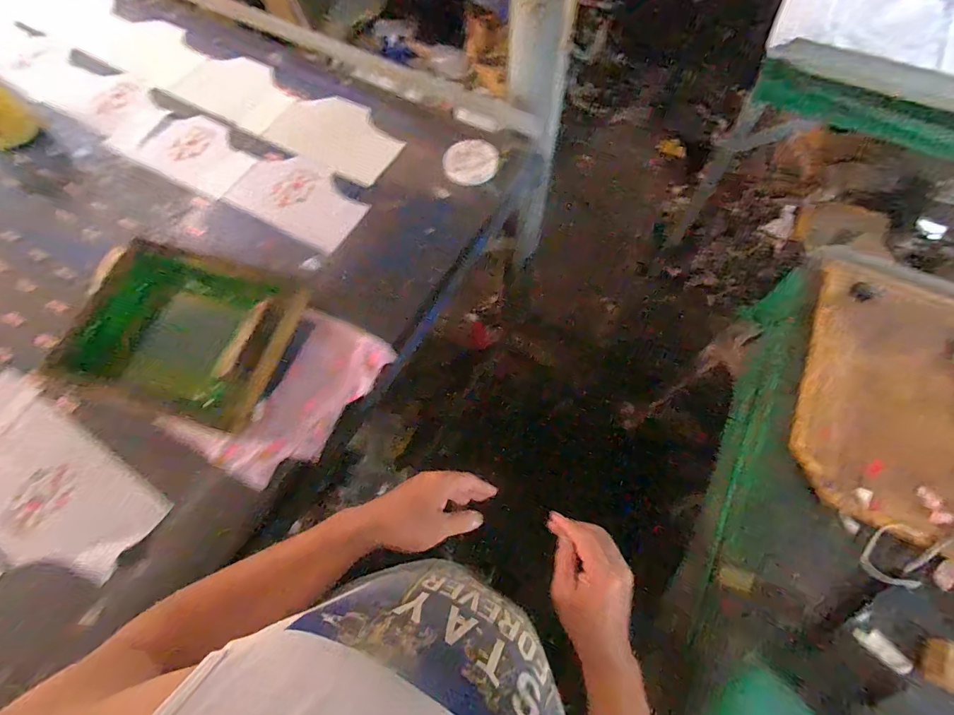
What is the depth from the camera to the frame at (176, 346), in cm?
64.9
